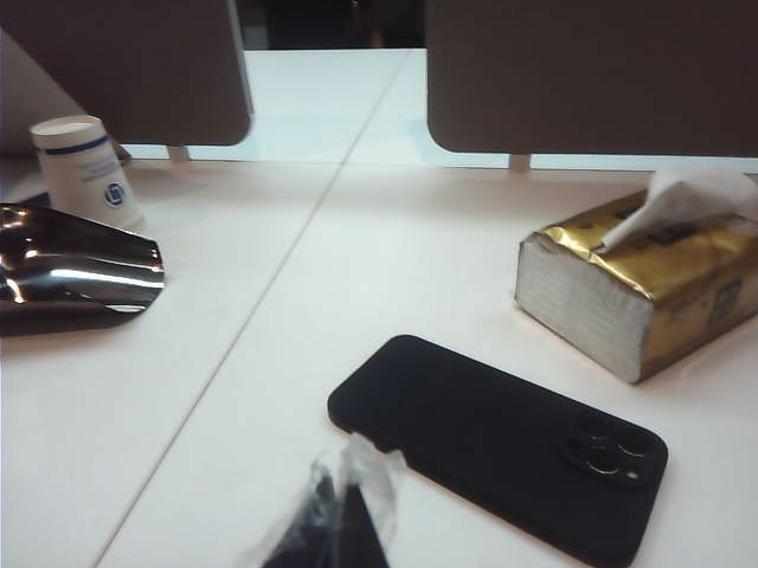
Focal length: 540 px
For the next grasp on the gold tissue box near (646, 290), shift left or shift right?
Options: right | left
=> right
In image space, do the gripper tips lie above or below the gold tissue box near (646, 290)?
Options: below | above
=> below
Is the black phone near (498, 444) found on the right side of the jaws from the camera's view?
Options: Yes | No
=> Yes
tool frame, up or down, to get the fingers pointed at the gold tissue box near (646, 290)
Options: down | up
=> down
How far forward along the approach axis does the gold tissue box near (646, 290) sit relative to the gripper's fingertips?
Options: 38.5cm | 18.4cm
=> 18.4cm
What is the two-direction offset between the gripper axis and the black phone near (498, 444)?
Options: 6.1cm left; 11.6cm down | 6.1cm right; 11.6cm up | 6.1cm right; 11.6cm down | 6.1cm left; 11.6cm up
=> 6.1cm right; 11.6cm down
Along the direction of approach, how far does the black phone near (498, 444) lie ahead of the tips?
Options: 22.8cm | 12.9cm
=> 12.9cm
